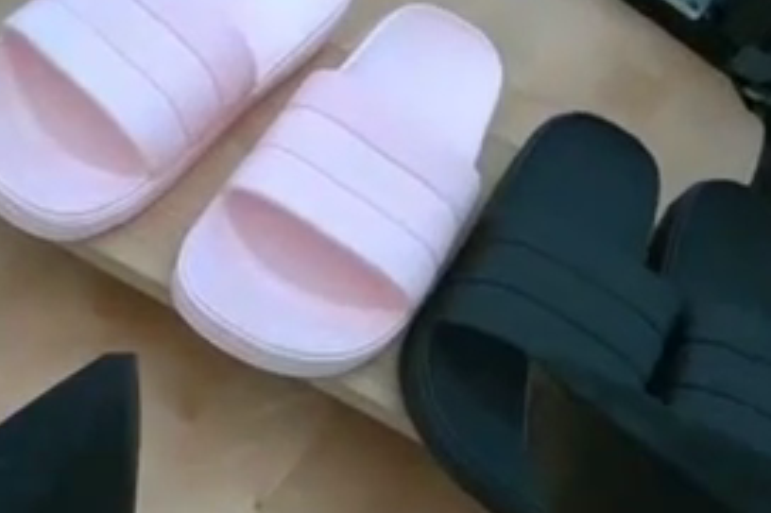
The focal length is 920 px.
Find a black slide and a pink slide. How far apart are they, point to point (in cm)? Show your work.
Black slide: pixel (548, 293), depth ~ 37.2 cm
Pink slide: pixel (131, 60), depth ~ 37.9 cm
Gap in the image plane ~ 19.5 cm
Depth gap = 37.9 - 37.2 = 0.7 cm
Distance = sqrt(gap in the image plane**2 + depth gap**2) = sqrt(19.5**2 + 0.7**2) = 19.5 cm
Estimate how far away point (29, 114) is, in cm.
38.1
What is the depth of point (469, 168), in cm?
42.1
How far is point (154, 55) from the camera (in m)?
0.38
